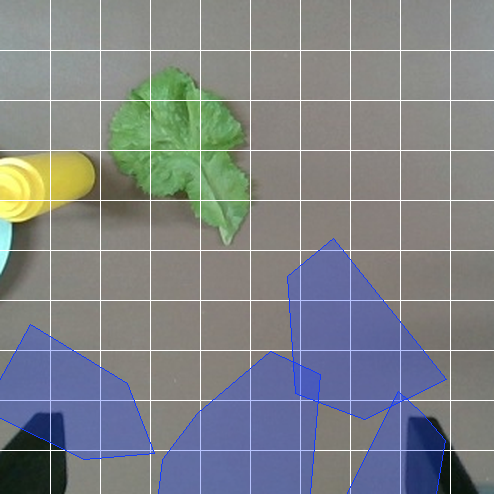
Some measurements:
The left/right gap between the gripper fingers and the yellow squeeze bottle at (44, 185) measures 16.2 cm left.
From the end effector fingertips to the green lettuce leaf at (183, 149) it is 41.0 cm.
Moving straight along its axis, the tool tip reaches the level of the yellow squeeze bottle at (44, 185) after 27.7 cm.
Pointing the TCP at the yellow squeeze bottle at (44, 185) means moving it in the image up.
